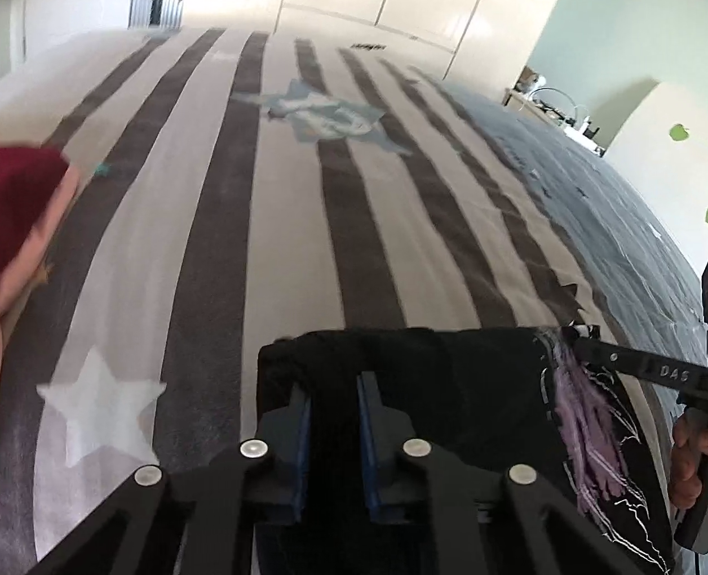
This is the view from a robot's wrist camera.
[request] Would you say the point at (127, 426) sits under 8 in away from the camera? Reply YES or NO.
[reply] YES
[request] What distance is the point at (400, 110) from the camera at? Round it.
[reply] 20 in
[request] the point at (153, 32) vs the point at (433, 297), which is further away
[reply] The point at (153, 32)
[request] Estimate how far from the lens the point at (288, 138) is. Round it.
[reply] 14 in
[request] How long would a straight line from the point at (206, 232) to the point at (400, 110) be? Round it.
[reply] 17 in
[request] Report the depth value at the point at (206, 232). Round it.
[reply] 9 in
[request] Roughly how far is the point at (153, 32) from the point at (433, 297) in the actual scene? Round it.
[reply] 33 in
